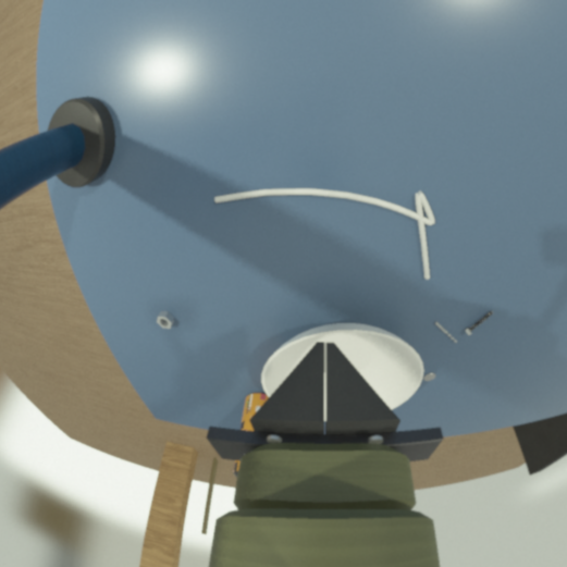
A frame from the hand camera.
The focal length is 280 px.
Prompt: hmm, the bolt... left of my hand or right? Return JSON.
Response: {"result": "right"}

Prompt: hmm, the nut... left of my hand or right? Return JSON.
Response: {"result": "left"}

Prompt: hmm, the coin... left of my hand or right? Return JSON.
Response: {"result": "right"}

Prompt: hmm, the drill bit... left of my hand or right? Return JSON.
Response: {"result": "right"}

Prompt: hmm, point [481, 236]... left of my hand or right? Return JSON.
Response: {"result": "right"}

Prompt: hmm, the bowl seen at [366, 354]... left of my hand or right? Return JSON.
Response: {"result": "right"}

